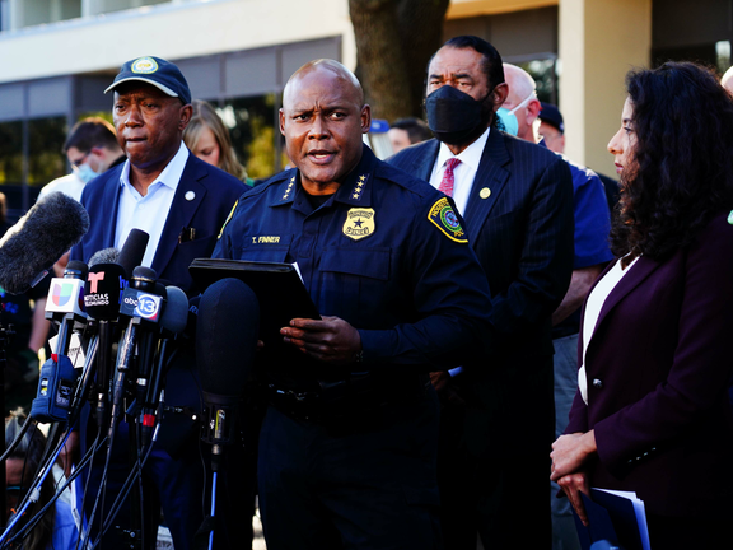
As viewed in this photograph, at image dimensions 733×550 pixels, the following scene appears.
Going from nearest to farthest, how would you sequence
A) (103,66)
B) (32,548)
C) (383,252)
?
(383,252), (32,548), (103,66)

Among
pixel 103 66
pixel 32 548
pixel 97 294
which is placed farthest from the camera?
pixel 103 66

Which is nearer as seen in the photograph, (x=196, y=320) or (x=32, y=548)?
(x=196, y=320)

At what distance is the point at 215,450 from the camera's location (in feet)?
7.62

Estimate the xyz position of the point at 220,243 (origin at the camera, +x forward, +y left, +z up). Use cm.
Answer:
(318, 49, 11)

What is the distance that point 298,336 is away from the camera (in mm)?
2569

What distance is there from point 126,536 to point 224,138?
3.03 metres

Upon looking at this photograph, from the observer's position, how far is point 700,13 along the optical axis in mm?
15048

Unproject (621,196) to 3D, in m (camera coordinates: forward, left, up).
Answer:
(2.98, -0.80, 0.25)

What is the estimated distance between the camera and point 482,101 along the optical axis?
12.7 feet

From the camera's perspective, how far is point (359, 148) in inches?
117

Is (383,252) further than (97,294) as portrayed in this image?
Yes

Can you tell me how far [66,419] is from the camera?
97.7 inches

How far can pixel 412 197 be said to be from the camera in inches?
114

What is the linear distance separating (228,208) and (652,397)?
71.0 inches

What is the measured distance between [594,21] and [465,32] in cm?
295

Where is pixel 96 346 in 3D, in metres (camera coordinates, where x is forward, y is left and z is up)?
(2.46, 0.71, -0.19)

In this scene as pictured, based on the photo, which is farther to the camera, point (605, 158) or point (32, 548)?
point (605, 158)

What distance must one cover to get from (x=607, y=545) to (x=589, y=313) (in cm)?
76

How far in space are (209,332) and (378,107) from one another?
24.9 feet

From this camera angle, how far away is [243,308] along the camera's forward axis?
240 cm

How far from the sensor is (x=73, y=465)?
349cm

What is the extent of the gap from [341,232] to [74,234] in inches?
33.5
